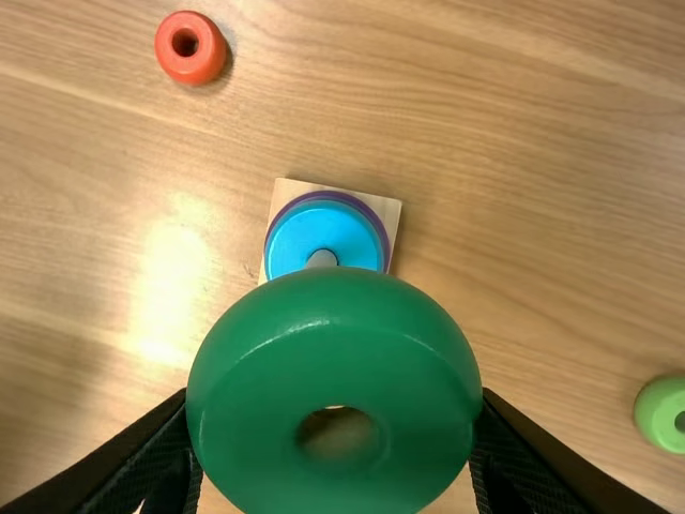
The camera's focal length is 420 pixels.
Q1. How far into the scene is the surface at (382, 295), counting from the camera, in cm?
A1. 7.5 centimeters.

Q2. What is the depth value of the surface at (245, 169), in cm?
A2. 28.6 centimeters.

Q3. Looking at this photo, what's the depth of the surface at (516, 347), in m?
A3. 0.300 meters.

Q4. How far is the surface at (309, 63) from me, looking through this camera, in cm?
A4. 27.6 centimeters.

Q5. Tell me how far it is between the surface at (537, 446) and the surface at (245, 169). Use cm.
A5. 25.6 centimeters.

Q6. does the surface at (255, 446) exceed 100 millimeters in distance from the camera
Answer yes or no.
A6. No.

